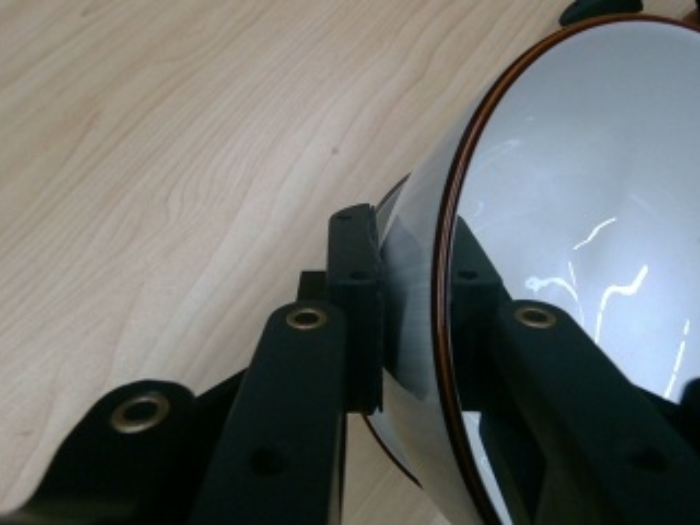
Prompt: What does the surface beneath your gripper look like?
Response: Light wood grain

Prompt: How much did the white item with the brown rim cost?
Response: Can't tell from the photo

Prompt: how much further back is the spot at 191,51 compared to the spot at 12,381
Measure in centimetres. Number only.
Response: 5.9

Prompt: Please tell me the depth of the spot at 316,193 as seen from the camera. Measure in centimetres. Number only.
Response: 25.6

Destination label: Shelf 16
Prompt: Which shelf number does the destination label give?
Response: Shelf 16

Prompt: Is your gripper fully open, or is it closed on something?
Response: Your gripper is closed on the side of a white item with a brown rim.

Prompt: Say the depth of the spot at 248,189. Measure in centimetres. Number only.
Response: 25.8

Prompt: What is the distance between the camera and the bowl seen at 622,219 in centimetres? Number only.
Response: 16.1

